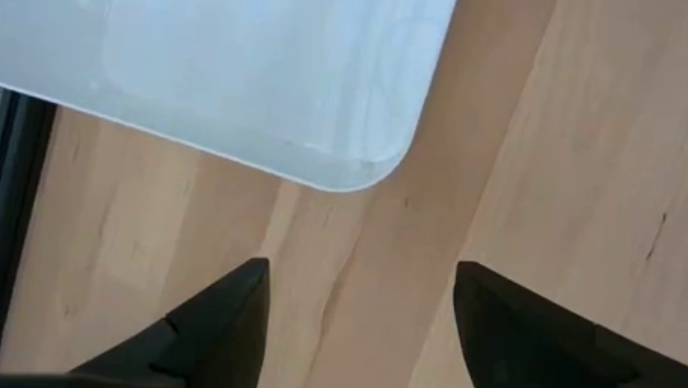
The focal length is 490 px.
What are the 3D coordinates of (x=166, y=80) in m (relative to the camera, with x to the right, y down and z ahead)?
(-0.095, -0.060, 0.256)

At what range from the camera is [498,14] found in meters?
0.224

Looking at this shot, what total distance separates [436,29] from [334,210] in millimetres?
98

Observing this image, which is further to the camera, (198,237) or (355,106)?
(198,237)

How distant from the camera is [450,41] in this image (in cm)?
22.9

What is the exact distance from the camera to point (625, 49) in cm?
21.5

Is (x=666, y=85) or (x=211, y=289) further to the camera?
(x=666, y=85)

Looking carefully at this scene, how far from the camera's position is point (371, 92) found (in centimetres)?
23.6

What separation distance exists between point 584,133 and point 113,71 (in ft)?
0.783

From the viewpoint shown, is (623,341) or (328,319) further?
(328,319)

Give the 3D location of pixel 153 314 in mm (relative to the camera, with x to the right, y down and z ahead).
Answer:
(-108, 68, 270)

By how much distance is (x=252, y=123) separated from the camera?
9.78 inches

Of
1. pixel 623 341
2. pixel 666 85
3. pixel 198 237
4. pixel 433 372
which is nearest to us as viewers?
pixel 623 341

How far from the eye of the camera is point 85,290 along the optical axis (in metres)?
0.279

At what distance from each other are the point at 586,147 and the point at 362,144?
0.099 meters

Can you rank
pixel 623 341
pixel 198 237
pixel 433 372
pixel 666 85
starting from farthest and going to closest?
pixel 198 237 > pixel 433 372 > pixel 666 85 > pixel 623 341

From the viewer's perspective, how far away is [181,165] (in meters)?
0.261

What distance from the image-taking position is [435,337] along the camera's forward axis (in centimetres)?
23.7

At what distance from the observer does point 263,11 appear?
24.4cm

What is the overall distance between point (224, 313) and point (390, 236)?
16.8 cm

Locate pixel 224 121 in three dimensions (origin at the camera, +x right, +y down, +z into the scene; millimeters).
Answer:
(-62, -38, 251)

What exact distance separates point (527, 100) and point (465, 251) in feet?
0.243

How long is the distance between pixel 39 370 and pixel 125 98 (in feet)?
0.582
